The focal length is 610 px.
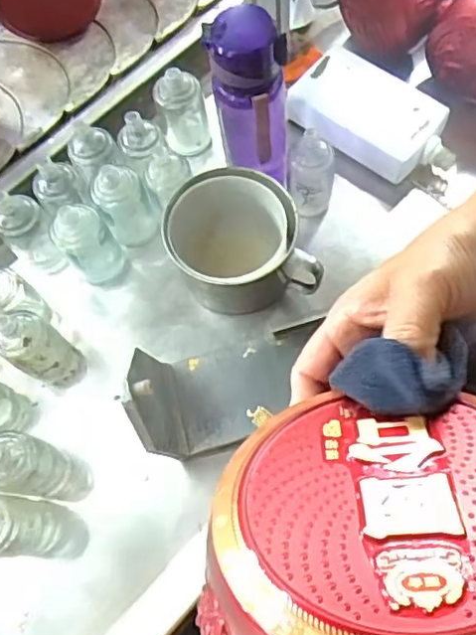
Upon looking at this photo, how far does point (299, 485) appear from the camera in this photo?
0.712 ft

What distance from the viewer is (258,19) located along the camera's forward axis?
1.740ft

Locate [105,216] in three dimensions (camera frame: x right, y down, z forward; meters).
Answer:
(-0.146, -0.113, 0.683)

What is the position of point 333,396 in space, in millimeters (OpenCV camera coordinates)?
(41, 34, 259)

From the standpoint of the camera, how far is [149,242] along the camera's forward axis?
737 millimetres

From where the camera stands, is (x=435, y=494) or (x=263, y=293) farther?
(x=263, y=293)

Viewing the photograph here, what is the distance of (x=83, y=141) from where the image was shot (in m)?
0.670

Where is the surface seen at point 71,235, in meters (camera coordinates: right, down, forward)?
(-0.174, -0.087, 0.648)

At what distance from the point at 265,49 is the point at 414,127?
243 mm

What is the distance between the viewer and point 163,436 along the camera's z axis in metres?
0.575

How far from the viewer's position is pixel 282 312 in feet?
2.218

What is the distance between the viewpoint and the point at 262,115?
595mm

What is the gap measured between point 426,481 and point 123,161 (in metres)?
0.565

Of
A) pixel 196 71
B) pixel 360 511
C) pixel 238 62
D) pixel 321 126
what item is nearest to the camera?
pixel 360 511

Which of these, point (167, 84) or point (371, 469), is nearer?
point (371, 469)

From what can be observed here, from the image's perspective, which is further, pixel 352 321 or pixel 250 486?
pixel 352 321

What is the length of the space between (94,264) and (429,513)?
0.557 m

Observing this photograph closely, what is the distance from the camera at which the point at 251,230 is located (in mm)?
691

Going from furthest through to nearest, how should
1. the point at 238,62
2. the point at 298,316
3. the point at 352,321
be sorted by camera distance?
the point at 298,316, the point at 238,62, the point at 352,321

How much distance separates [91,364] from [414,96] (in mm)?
510

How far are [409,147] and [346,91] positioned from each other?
0.104m

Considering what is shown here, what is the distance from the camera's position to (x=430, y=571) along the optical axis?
0.181m
